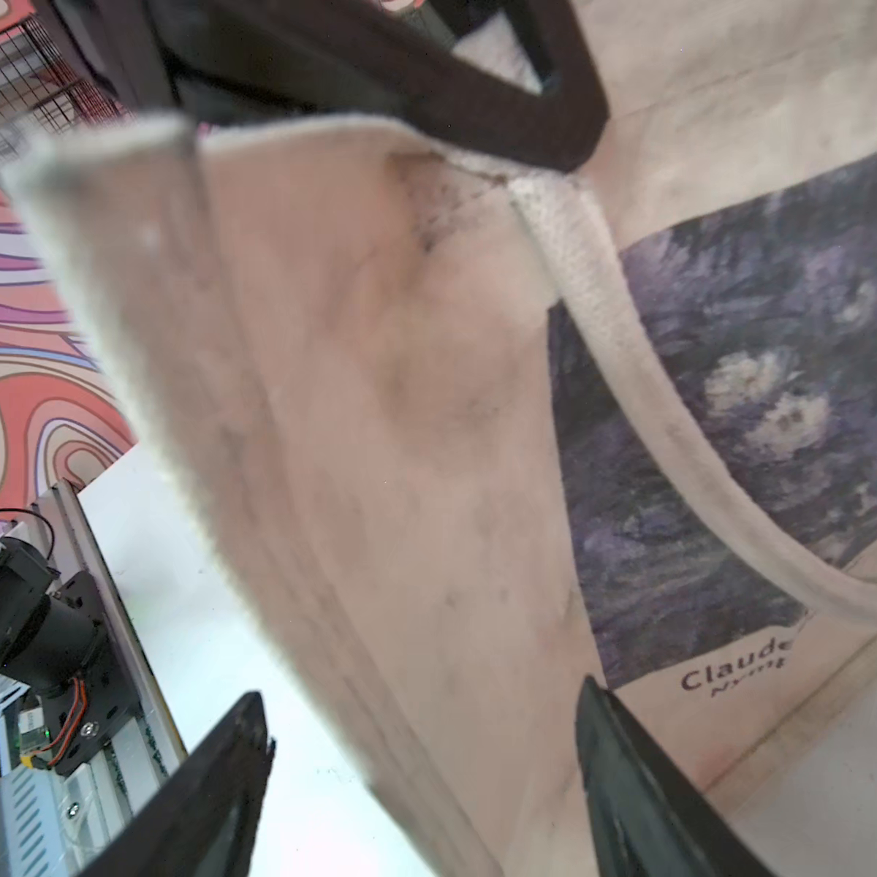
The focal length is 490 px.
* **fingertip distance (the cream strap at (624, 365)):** 82 mm
